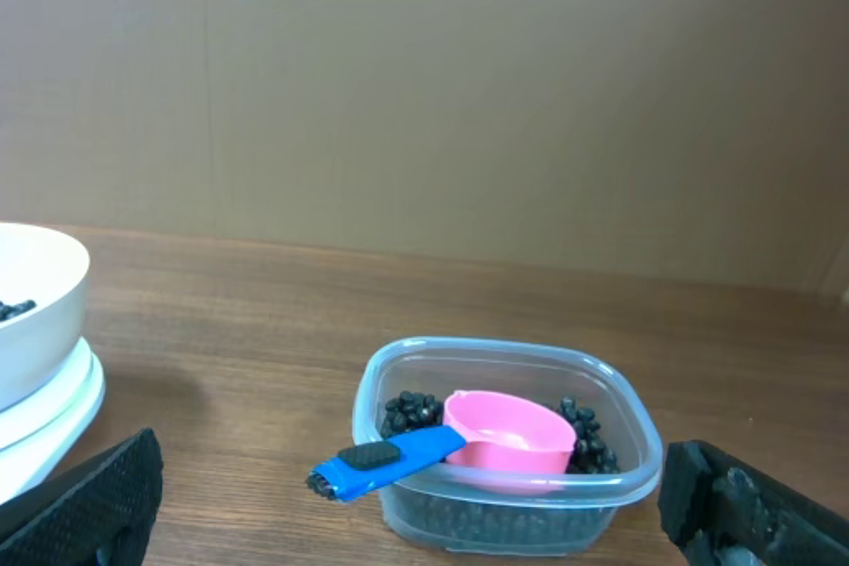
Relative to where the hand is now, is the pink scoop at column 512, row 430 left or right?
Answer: right
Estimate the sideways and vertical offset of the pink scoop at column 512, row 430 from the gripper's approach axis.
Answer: right by 2.1 inches / down by 6.0 inches
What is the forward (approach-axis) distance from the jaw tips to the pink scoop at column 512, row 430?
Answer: about 7.2 inches
